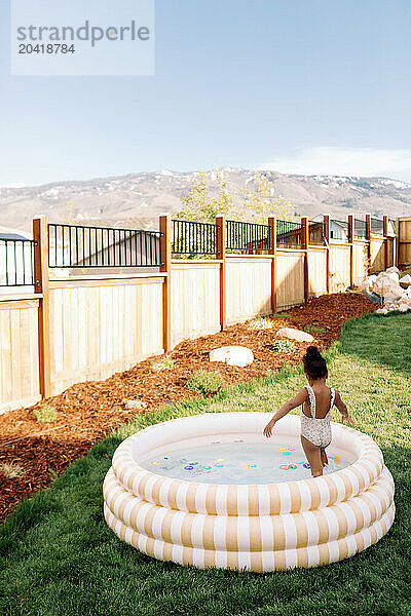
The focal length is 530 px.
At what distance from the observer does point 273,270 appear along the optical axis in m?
12.5

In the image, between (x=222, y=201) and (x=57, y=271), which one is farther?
(x=222, y=201)

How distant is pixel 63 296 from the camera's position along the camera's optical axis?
6.84m

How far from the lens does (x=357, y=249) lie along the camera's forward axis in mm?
17906

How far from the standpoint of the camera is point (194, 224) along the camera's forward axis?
9.70 metres

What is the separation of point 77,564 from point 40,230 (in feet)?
14.3

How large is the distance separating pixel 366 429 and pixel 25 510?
3358 mm

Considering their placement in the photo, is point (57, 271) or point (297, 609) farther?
point (57, 271)

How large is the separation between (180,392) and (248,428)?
1.84 m

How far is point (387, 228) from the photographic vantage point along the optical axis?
2198cm

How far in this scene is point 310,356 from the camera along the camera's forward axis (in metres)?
3.73

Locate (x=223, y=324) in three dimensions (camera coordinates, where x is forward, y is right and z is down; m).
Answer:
(10.50, 0.36, 0.34)

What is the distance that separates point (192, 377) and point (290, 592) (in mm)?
4327

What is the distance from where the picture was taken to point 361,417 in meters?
5.84

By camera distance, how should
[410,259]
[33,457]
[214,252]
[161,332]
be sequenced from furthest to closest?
[410,259] → [214,252] → [161,332] → [33,457]

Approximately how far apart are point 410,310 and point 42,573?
11.8 meters

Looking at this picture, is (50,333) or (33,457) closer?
(33,457)

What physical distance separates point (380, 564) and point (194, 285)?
22.6ft

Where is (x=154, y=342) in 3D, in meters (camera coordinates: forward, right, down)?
(8.61, -0.83, 0.56)

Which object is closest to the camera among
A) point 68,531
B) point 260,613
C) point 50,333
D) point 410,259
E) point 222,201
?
point 260,613

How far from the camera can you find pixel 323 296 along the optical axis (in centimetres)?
1494

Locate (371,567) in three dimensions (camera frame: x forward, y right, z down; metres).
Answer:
(3.09, 0.97, 1.52)

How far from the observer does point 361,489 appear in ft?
11.1
